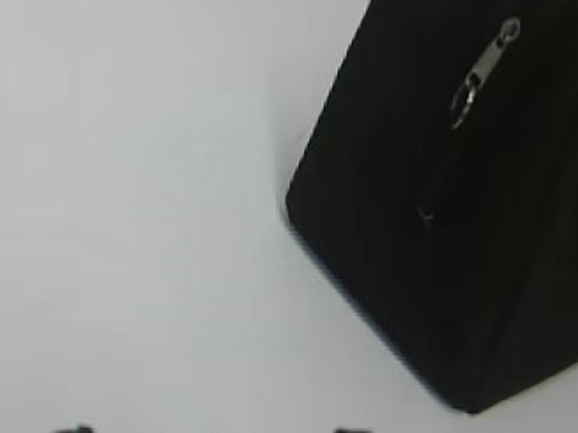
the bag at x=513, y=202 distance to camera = 36.1 centimeters
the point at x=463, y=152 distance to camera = 37.4 centimeters
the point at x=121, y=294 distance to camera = 42.7 centimeters
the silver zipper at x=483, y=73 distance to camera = 35.9 centimeters
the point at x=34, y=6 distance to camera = 58.4 centimeters
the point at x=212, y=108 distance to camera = 53.6 centimeters
